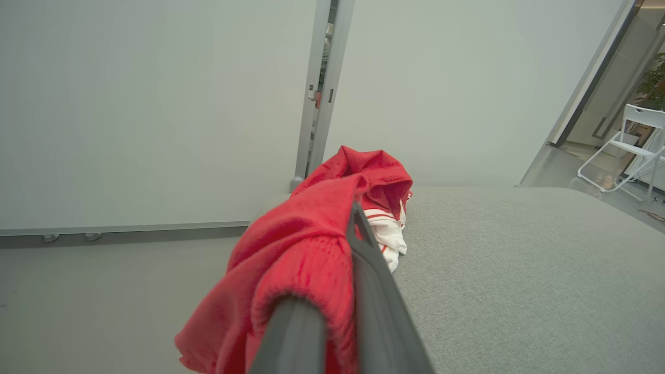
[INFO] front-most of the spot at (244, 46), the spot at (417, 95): spot at (244, 46)
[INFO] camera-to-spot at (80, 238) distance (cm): 68.6
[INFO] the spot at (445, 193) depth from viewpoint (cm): 56.7
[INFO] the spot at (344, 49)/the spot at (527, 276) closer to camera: spot at (527, 276)
